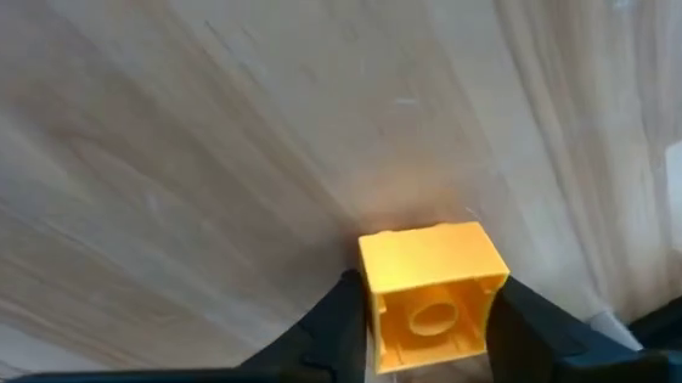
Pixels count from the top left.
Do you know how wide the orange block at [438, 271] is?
The orange block at [438, 271]: about 3.0cm.
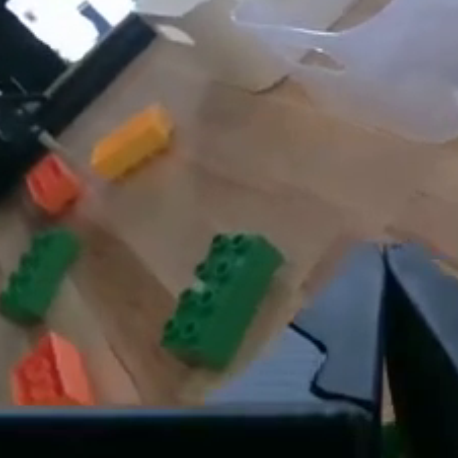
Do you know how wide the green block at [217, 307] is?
The green block at [217, 307]: about 3.2cm.
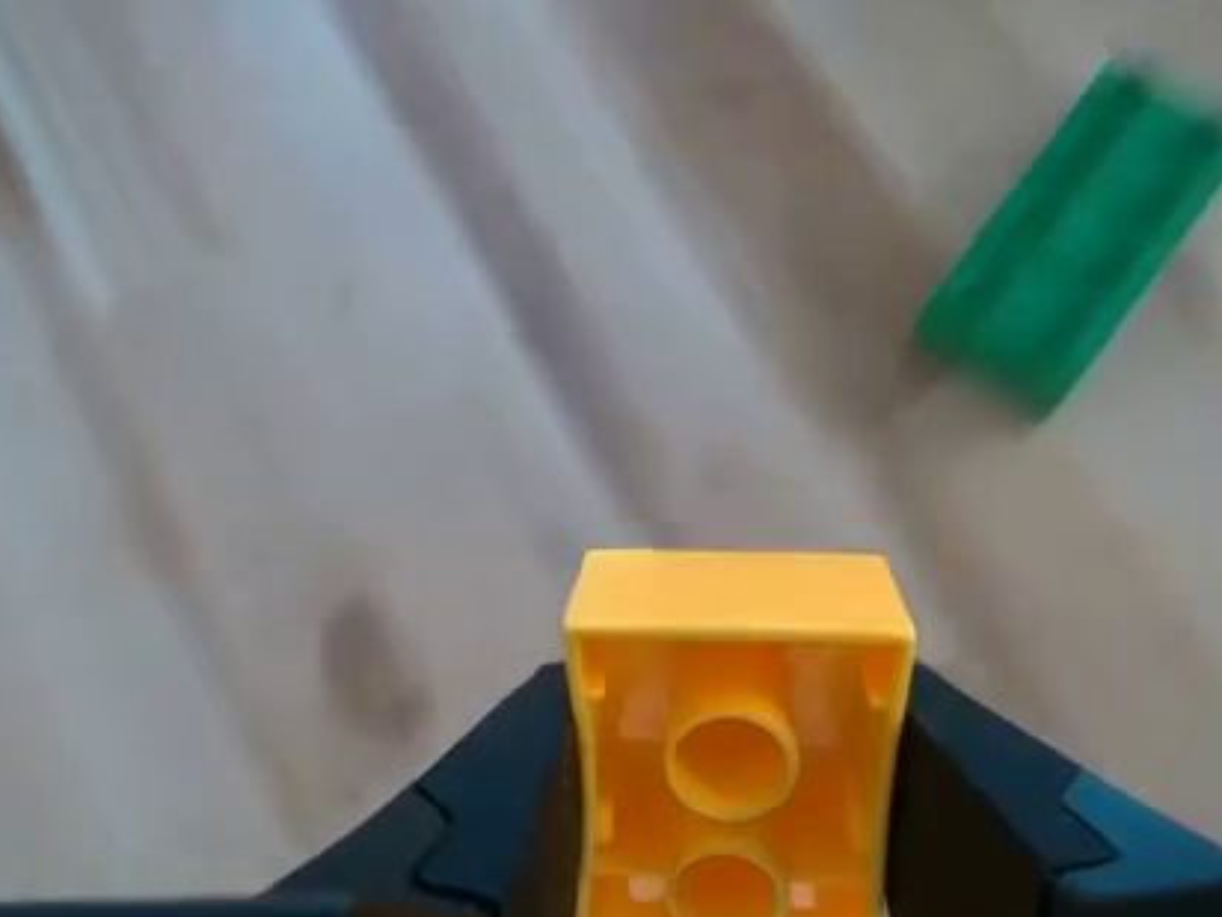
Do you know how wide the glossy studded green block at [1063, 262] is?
The glossy studded green block at [1063, 262]: about 3.1cm.
